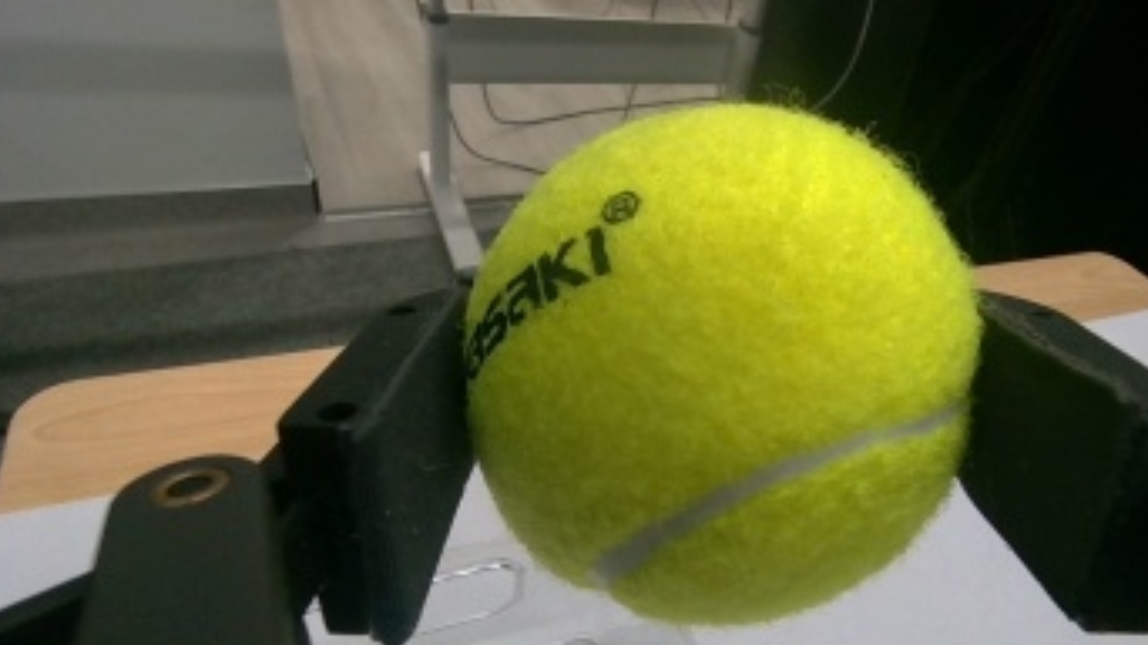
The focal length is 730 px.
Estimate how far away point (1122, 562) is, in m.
0.08
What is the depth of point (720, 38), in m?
1.80
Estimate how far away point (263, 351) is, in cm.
131.7
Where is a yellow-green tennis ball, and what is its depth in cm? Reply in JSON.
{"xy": [716, 361], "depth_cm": 6.3}
